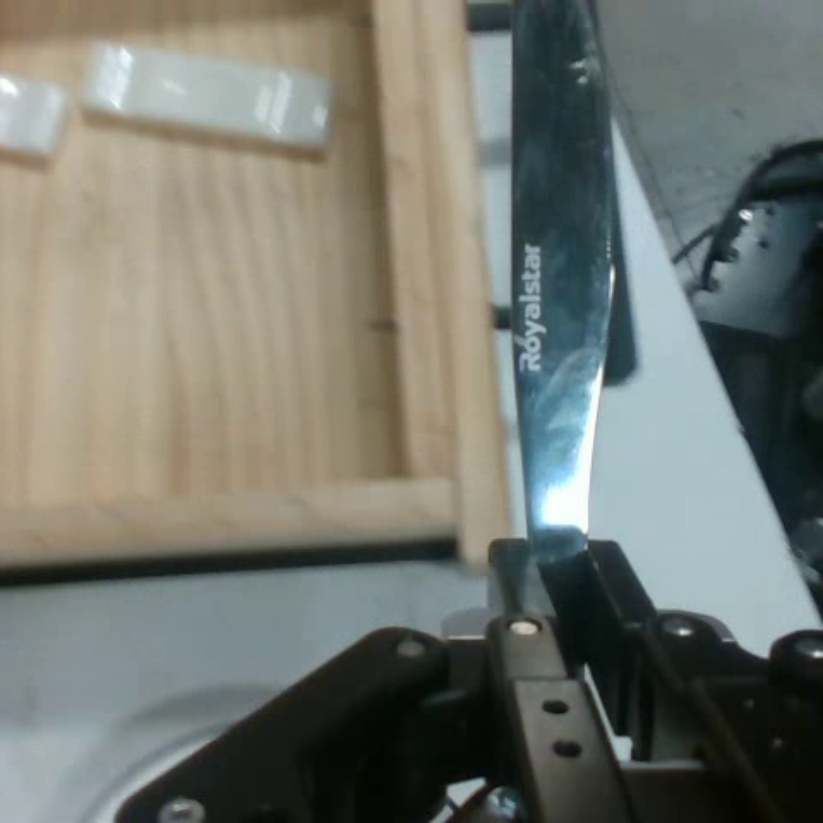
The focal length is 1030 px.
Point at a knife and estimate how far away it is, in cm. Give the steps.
Pixel: (556, 309)
Opposite edges: (511, 279), (612, 279)
Size in the image = 612 - 511 = 101 px
Actual size: about 1.7 cm
Depth = focal length * actual size / size in the image = 1030 * 1.7 / 101 = 17.3 cm
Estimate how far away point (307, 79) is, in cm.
47.6
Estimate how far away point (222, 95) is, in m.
0.477
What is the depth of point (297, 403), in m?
0.441
